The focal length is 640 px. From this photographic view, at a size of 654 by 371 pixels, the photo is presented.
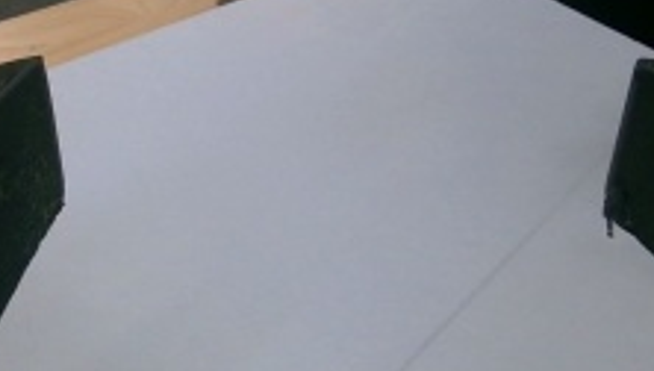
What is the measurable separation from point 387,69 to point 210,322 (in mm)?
267

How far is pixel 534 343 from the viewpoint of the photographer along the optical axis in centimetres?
34.2

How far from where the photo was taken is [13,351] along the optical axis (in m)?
0.279

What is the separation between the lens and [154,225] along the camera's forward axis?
1.135 feet

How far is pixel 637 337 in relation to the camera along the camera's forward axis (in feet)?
1.180

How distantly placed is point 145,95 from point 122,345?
0.617 ft

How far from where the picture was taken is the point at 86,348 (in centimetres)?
28.8

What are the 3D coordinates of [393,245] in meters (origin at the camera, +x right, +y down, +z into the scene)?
(0.037, 0.034, 0.371)

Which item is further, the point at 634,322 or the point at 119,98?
the point at 119,98

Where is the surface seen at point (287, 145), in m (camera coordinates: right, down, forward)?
(-0.026, -0.026, 0.414)

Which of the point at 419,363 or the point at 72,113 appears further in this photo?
the point at 72,113

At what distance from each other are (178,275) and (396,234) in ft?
0.422

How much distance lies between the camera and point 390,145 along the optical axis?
435 millimetres

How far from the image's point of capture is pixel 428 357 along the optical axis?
32.3 cm

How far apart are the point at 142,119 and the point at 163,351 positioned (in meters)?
0.168

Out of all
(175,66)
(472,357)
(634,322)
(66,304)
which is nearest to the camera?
(66,304)

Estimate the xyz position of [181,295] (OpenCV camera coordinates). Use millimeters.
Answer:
(-73, 55, 319)

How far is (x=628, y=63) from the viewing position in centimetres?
57.9

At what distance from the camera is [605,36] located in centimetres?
61.0

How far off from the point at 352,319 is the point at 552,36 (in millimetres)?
385

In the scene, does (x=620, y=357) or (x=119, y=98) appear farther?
(x=119, y=98)

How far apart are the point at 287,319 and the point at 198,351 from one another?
0.047m

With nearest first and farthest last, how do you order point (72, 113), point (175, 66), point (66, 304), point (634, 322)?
point (66, 304)
point (634, 322)
point (72, 113)
point (175, 66)
